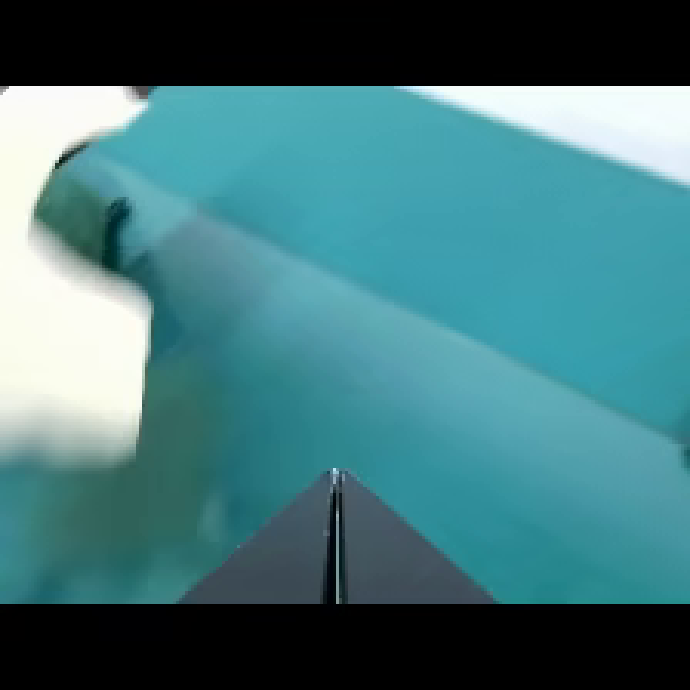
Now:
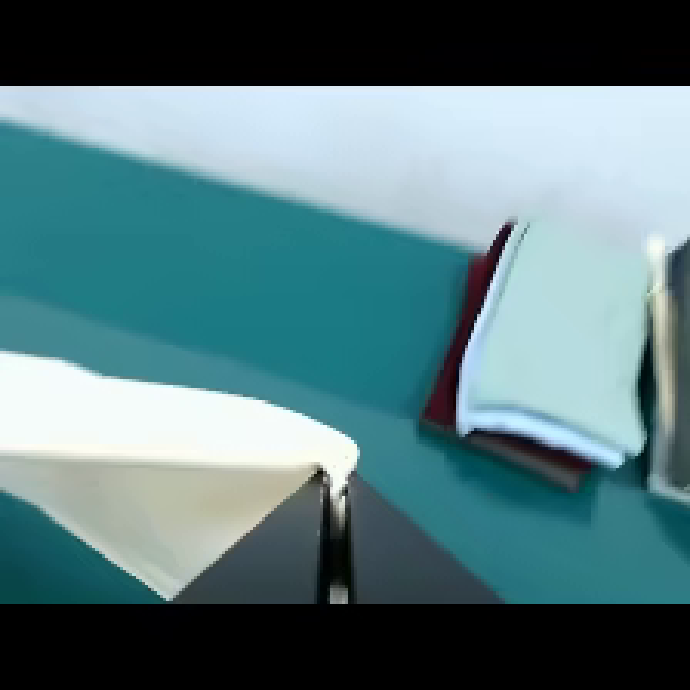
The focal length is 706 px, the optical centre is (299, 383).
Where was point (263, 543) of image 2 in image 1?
on the gripper
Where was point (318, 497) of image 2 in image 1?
on the gripper
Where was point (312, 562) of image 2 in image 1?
on the gripper
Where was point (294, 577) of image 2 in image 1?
on the gripper
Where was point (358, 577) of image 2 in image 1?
on the gripper
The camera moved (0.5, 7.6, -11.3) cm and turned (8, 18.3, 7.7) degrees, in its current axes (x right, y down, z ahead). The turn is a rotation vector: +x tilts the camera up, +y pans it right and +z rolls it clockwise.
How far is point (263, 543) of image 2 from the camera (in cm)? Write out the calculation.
In image 1: it moves with the camera, so can't triangulate
Depth by eye: about 12.5 cm
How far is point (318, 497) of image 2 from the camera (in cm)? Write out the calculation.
In image 1: it moves with the camera, so can't triangulate
Depth by eye: about 14.9 cm
